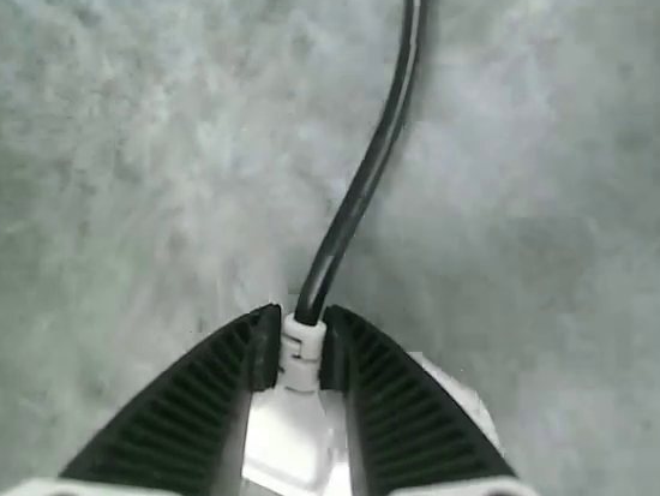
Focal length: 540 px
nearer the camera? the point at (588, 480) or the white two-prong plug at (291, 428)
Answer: That's the white two-prong plug at (291, 428).
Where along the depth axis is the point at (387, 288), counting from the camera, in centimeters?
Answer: About 14.7 centimeters.
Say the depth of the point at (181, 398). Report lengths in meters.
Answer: Roughly 0.095 meters from the viewpoint.
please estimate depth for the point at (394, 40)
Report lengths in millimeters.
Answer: The depth is 123 millimeters.
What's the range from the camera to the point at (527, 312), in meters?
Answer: 0.152 meters from the camera.
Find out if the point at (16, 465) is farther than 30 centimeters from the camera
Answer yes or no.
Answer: no
